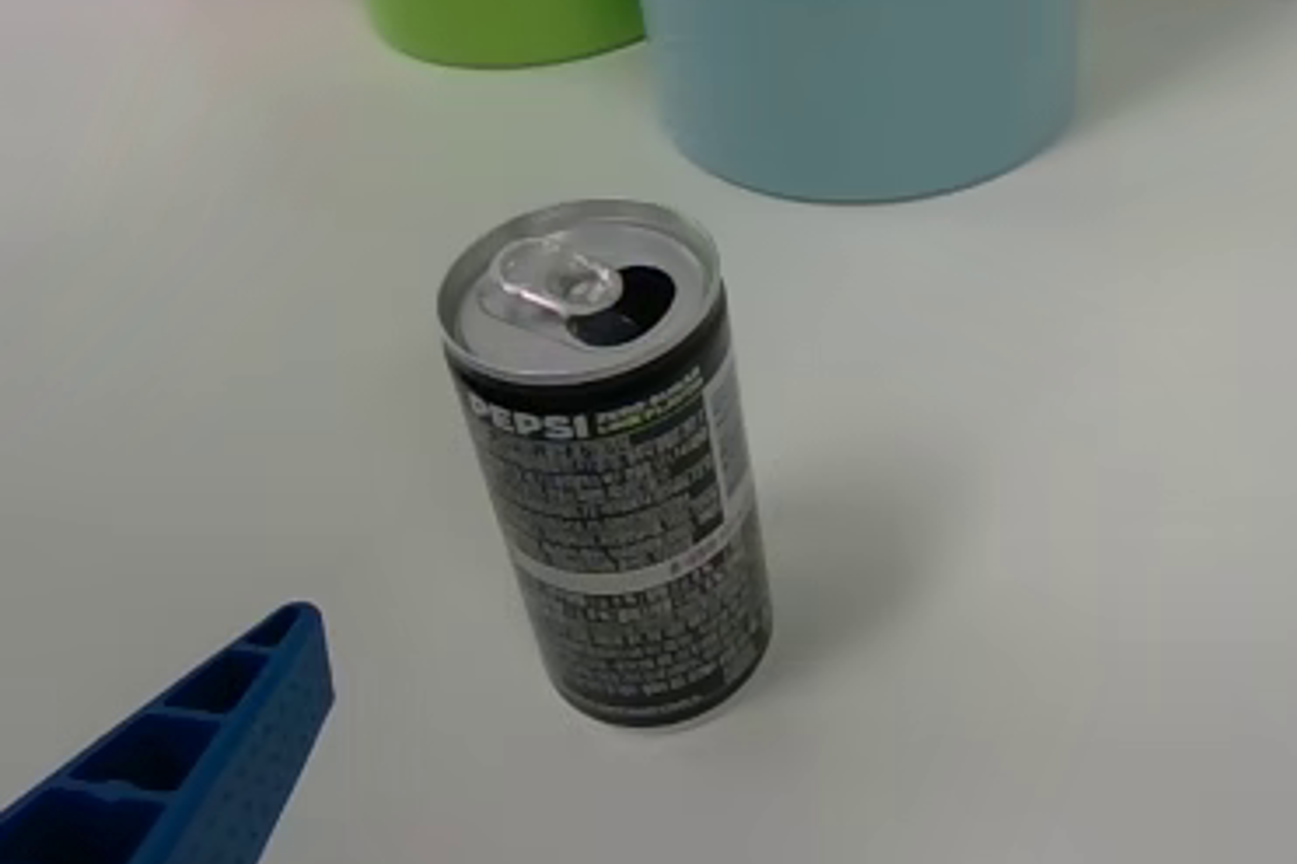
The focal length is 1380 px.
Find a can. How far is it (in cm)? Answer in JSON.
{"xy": [613, 459], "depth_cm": 24.3}
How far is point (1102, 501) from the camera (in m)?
0.333
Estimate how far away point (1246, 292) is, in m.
0.393
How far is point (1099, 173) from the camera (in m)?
0.445
